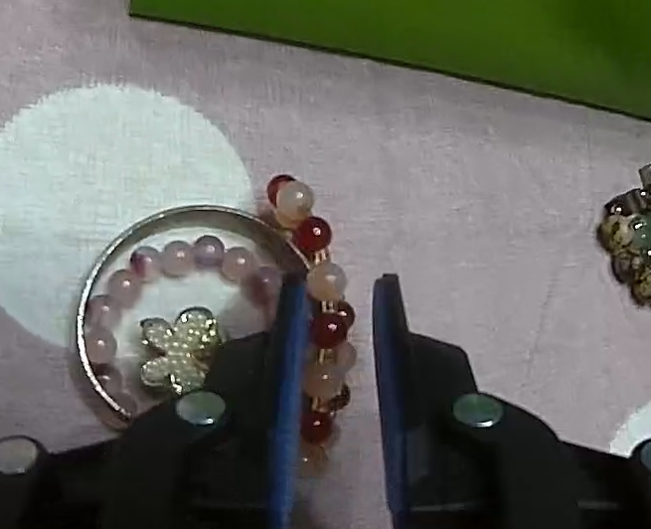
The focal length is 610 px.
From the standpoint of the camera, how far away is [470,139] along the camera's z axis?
183 millimetres

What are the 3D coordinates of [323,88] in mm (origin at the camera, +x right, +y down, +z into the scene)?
(-1, -50, 169)

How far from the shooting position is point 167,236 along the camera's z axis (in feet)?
0.472

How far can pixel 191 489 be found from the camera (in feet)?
0.238

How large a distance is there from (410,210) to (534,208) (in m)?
0.045

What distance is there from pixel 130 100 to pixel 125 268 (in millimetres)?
44

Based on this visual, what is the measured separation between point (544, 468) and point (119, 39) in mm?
144

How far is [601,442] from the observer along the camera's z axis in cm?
17.4

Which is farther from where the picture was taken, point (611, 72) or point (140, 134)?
point (611, 72)

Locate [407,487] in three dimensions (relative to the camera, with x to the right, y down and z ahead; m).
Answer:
(0.010, 0.029, 0.076)

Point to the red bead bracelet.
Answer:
[319, 301]

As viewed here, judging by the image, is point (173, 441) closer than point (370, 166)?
Yes

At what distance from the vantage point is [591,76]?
186mm

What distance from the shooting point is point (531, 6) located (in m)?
0.149

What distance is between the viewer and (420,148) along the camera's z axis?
176 millimetres

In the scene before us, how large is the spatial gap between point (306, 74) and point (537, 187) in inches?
3.25

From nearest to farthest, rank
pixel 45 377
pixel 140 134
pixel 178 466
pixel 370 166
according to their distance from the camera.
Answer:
1. pixel 178 466
2. pixel 45 377
3. pixel 140 134
4. pixel 370 166

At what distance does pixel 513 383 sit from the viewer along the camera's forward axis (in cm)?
16.7
